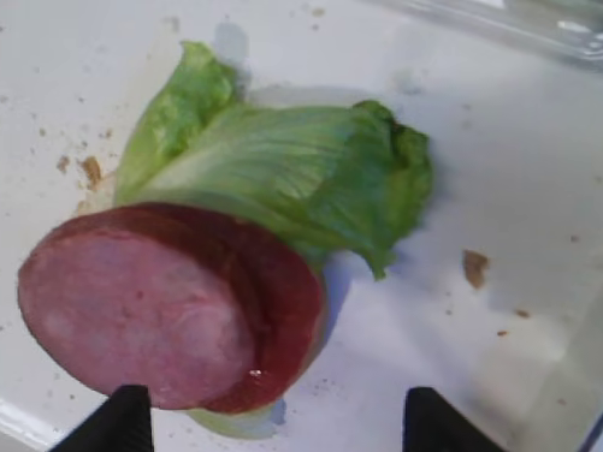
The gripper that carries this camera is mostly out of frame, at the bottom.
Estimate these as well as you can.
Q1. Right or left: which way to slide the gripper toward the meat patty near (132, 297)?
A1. left

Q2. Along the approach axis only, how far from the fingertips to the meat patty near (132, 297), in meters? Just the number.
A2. 0.034

